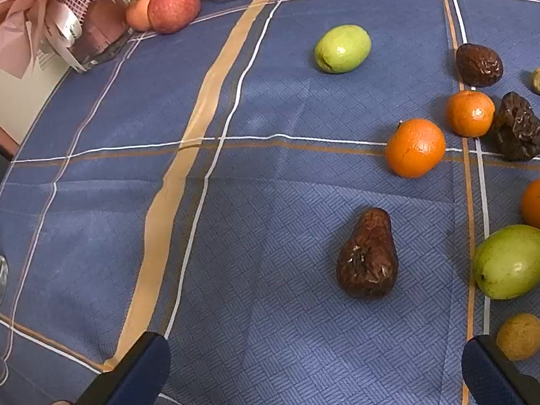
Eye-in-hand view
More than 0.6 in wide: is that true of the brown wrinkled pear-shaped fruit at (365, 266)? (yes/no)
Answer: Yes
